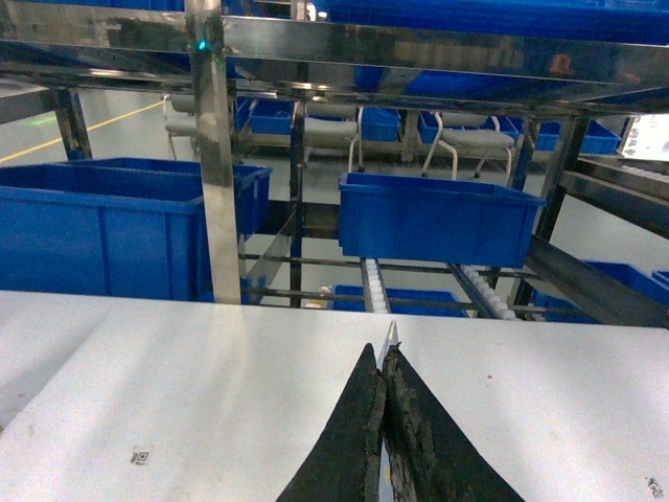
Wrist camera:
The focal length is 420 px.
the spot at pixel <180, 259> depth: 63.5 cm
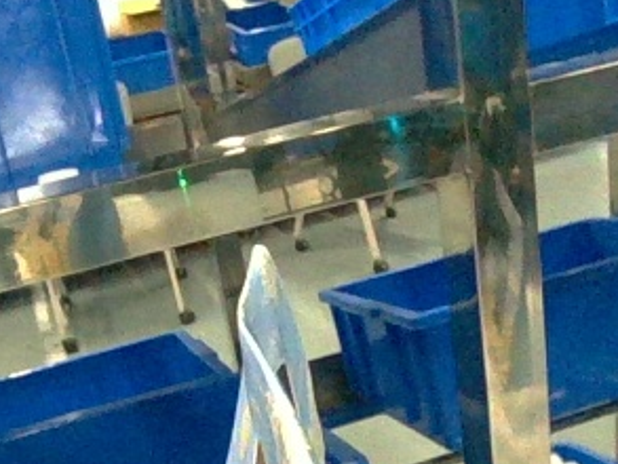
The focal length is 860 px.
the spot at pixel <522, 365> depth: 48.8 cm
